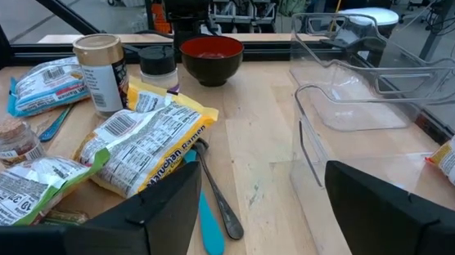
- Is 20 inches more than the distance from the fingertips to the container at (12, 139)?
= yes
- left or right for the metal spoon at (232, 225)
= left
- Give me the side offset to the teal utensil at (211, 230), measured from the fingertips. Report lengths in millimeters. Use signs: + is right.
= -35
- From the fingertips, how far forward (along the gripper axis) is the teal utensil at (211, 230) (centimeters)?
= 10.5
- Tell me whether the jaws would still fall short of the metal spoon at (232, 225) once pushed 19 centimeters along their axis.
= no
